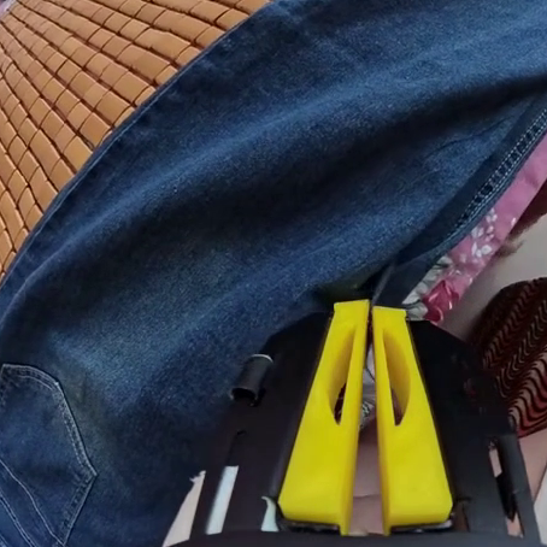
Are the camera and the point at x=490, y=343 separated by more than 40 cm? True or false? true
What is the direct line distance between the point at x=490, y=343 and the point at x=492, y=36 in cm? 67.2 cm
distance camera the point at x=487, y=115
(Unit: cm) 21.8 cm
Report the depth value at the point at x=476, y=213. (Unit: cm) 21.1 cm
Depth estimate for the point at x=489, y=41, please. (Unit: cm) 21.4 cm
From the camera, how far is the point at x=495, y=21 in cm? 21.8 cm
